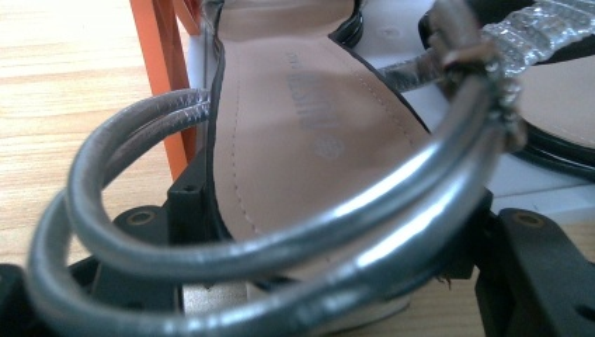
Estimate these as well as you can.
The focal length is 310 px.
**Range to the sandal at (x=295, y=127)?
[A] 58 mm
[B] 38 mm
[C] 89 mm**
C

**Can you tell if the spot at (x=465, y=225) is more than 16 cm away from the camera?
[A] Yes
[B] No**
B

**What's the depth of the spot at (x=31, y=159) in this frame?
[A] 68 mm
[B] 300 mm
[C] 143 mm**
C

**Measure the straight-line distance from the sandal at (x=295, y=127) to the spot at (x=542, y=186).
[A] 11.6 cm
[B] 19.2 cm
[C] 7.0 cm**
A

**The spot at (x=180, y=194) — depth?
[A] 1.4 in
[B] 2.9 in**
B

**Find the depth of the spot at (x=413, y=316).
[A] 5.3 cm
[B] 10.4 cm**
B

